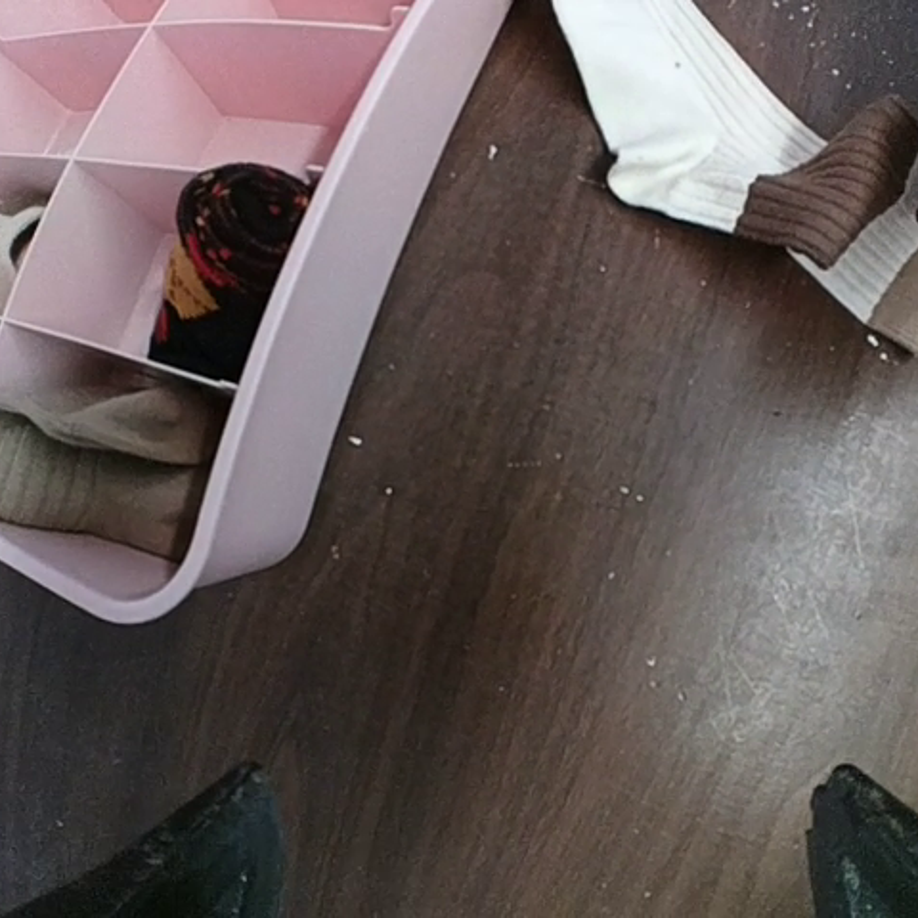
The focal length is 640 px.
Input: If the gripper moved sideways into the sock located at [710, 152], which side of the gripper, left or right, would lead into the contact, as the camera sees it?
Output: right
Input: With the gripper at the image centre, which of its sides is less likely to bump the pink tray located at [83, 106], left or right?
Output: right
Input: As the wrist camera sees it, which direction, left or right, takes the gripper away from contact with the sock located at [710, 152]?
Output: left
